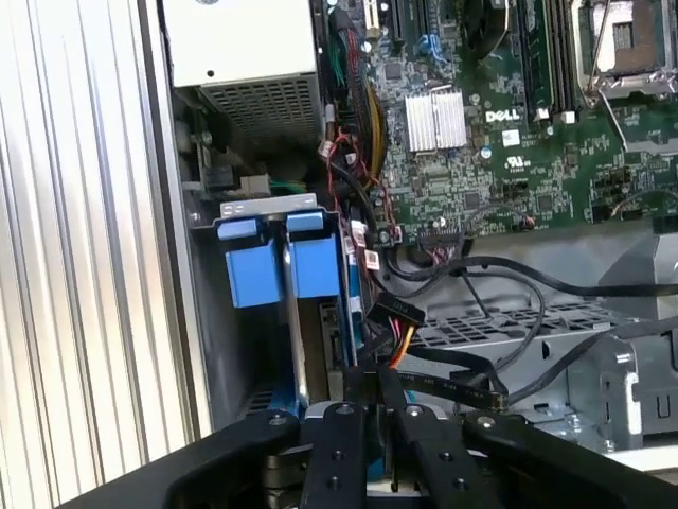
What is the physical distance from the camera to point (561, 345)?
0.831ft

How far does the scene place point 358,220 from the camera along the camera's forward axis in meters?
0.29

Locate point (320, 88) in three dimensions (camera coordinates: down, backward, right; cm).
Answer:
(-8.4, -20.4, -1.0)

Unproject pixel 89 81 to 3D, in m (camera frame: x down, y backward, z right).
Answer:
(-0.146, -0.338, -0.205)

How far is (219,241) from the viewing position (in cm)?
19.2

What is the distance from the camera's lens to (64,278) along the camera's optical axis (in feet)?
1.14

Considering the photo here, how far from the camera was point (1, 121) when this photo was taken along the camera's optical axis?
337 mm

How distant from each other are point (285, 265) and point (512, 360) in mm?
152

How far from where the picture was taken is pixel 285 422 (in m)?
0.11

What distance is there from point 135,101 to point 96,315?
18.1cm

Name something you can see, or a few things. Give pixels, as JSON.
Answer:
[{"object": "red-yellow disk wire", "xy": [405, 346]}]

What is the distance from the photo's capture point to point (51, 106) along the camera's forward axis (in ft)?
1.11

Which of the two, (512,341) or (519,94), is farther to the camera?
(519,94)

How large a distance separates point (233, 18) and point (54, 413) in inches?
13.89

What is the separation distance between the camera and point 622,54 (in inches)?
12.69

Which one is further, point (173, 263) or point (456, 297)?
point (456, 297)

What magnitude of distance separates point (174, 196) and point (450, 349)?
0.18 metres
